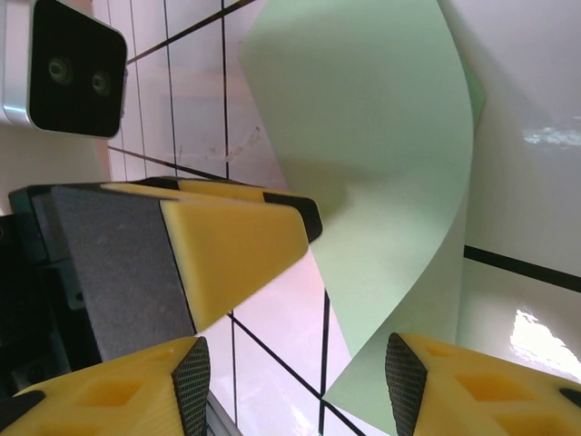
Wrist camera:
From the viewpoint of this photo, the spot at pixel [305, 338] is 18.9 centimetres away.
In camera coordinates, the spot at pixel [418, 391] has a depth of 7.3 centimetres.
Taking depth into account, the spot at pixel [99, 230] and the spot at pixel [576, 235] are 12.1 centimetres apart.
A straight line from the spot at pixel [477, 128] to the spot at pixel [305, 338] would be 13.2 centimetres long.
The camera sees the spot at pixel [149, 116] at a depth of 35.7 centimetres.
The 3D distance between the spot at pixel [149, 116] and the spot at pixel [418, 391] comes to 35.8 centimetres.
